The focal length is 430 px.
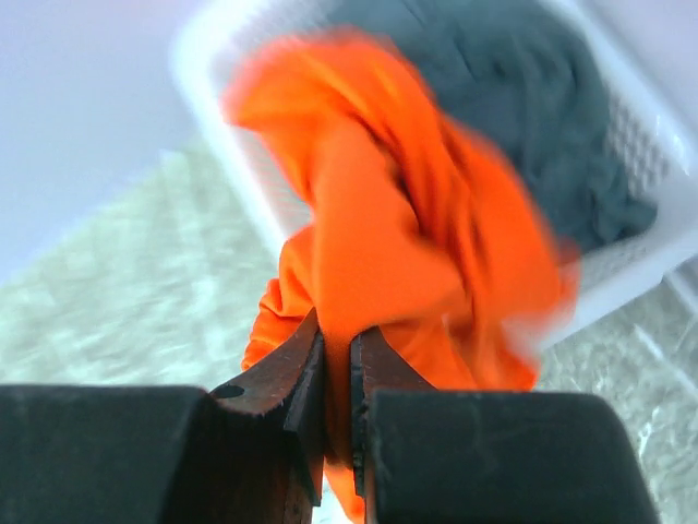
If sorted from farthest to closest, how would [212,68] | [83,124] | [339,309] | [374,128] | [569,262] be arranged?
[83,124]
[212,68]
[569,262]
[374,128]
[339,309]

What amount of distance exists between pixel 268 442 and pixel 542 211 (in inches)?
12.04

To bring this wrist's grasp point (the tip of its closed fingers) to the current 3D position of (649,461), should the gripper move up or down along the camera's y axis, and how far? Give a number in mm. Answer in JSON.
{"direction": "down", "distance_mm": 144}

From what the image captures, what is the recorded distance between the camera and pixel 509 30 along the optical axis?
12.32 inches

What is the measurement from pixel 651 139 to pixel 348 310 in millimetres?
265

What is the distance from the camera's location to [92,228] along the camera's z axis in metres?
0.496

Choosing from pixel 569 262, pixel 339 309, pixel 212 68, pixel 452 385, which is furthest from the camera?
pixel 212 68

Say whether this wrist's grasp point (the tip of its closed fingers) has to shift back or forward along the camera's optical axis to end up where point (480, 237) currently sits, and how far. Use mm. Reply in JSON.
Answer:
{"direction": "forward", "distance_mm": 19}

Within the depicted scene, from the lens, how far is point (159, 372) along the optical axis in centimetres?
45.7

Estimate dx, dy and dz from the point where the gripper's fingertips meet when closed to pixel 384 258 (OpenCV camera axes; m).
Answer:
(0.014, -0.019, -0.012)

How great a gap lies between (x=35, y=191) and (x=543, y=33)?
48.2 cm

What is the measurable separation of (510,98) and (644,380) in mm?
253

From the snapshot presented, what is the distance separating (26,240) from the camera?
48.2 centimetres

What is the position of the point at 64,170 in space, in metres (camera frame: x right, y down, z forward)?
(-0.293, -0.089, 0.424)

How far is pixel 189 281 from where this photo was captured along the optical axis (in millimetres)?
458

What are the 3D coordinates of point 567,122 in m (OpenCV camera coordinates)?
(0.150, -0.098, 0.303)

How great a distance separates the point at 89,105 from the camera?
14.72 inches

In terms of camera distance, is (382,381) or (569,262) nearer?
(382,381)

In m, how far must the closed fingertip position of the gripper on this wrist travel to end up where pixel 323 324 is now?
0.032

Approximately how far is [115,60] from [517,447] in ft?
1.385

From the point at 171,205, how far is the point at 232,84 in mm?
167

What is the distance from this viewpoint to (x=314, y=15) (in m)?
0.376

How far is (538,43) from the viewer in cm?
29.9

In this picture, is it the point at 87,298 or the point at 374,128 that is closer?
the point at 374,128

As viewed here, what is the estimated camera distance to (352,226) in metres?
0.139

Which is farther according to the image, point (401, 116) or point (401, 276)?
point (401, 116)

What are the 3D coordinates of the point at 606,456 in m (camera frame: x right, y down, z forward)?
(0.018, 0.014, 0.030)
